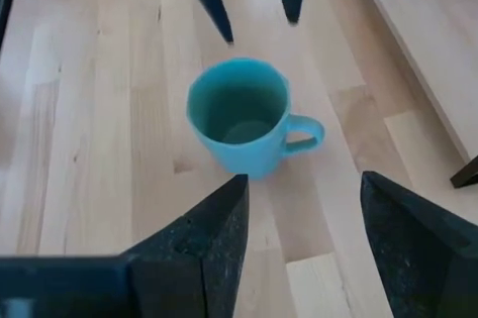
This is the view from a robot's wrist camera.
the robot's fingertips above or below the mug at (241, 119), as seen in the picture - below
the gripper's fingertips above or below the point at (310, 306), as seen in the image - above
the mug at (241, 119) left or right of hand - left
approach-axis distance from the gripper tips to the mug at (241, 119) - 24.9 cm
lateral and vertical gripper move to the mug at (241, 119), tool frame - 4.9 cm to the left, 5.3 cm down
